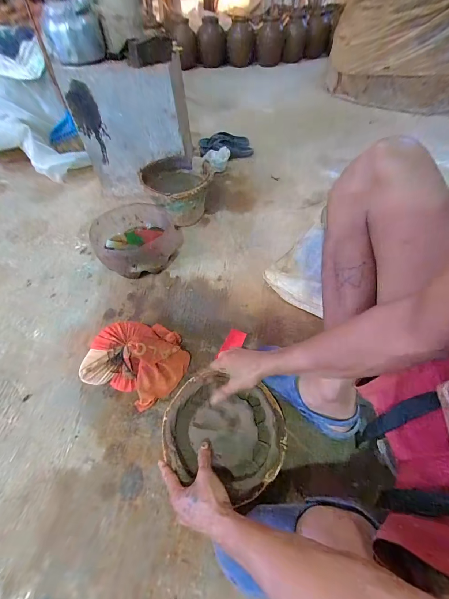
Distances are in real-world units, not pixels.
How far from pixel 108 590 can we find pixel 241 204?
3.698ft

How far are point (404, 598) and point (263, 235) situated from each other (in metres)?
0.856

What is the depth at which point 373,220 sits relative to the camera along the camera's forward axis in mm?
368

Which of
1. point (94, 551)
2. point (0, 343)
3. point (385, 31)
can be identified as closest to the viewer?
point (94, 551)

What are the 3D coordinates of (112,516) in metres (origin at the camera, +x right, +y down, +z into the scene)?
(-0.202, 0.389, 0.475)

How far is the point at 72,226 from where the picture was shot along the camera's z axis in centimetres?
101.0

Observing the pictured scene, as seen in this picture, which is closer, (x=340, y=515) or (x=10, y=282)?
(x=340, y=515)

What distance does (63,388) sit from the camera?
0.616 metres

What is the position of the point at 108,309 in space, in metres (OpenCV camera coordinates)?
(-0.327, 0.027, 0.747)

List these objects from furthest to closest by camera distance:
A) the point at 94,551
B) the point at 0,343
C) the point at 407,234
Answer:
the point at 0,343 > the point at 94,551 > the point at 407,234

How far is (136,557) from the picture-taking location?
0.443m

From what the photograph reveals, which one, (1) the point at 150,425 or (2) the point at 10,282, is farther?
(2) the point at 10,282

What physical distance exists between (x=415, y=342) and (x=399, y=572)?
25.3 centimetres

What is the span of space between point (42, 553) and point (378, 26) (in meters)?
2.477

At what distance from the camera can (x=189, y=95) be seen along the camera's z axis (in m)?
1.843

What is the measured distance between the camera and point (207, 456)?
17.75 inches

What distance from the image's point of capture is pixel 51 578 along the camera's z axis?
1.404 ft

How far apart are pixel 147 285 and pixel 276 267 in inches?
15.69

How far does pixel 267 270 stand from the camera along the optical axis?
2.633 ft

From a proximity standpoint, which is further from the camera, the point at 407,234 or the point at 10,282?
the point at 10,282

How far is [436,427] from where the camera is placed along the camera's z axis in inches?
13.88

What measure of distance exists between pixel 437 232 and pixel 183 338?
55.0 centimetres

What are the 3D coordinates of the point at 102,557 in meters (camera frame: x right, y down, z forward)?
(-0.205, 0.432, 0.444)
